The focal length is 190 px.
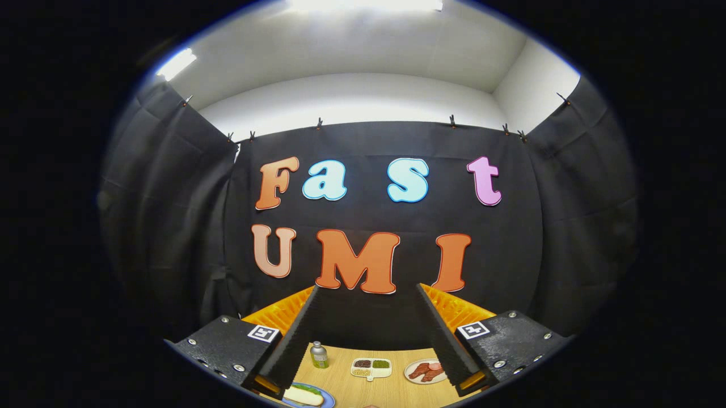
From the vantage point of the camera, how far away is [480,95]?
4.821 feet

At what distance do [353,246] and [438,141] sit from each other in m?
0.71

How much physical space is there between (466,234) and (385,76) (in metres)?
2.01

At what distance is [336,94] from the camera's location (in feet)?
4.77

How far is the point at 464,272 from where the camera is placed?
0.66 m

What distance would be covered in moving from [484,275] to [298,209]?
36.39 inches

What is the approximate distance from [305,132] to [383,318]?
4.015 feet

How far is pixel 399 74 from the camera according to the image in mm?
1532

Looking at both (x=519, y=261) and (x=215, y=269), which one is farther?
(x=215, y=269)

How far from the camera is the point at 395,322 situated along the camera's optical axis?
0.66 metres

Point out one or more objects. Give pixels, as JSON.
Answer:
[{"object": "wooden table", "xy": [391, 391]}, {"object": "blue plate", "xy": [329, 399]}, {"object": "white plate", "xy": [414, 375]}, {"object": "small grey-green bottle", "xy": [319, 355]}, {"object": "small white divided tray", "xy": [371, 368]}]

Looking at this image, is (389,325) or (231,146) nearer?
(389,325)

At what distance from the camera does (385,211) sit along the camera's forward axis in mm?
772

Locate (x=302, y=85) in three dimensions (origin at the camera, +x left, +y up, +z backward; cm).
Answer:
(73.4, 159.4, -150.8)

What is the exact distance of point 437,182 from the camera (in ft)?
2.52

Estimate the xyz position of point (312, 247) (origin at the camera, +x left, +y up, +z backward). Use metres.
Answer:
(0.256, -0.191, -0.801)

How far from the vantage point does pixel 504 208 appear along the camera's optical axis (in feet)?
2.28

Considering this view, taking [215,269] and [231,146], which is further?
[231,146]
